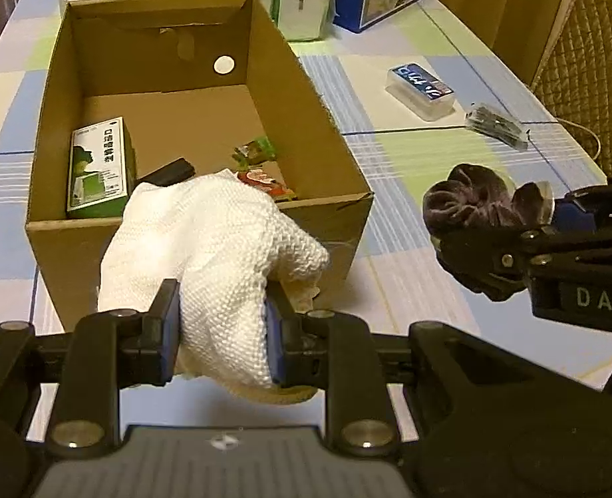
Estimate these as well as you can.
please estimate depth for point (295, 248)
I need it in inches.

approx. 6.2 inches

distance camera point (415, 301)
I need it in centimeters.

approx. 42.4 centimeters

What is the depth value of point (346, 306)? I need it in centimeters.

approx. 41.2 centimeters

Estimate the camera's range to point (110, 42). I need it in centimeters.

approx. 49.2 centimeters

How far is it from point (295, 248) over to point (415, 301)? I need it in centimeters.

approx. 28.9 centimeters

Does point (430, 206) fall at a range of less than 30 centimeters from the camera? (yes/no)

yes

